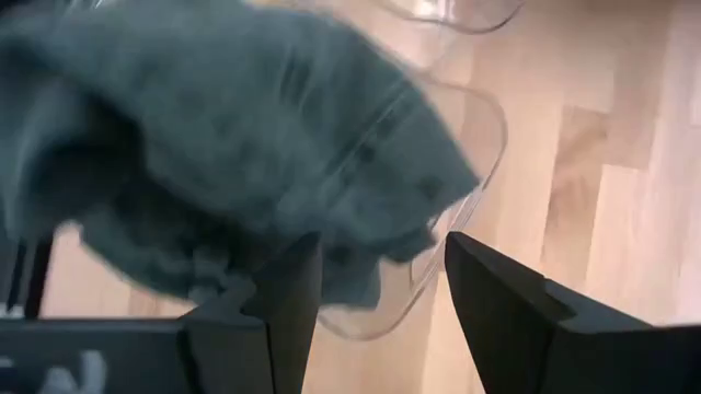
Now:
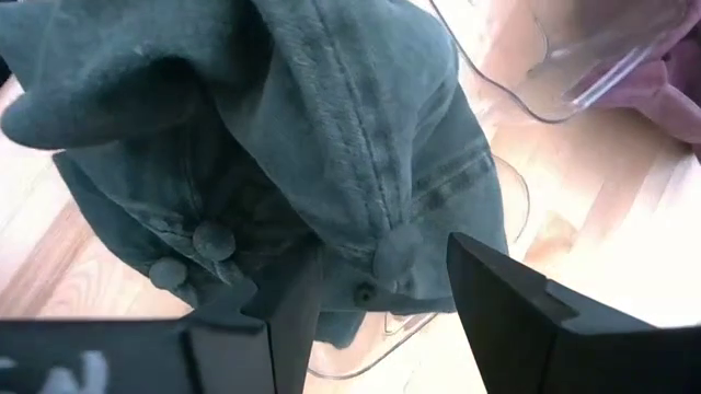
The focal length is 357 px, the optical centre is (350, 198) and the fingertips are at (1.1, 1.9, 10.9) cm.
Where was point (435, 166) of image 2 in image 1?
[356, 126]
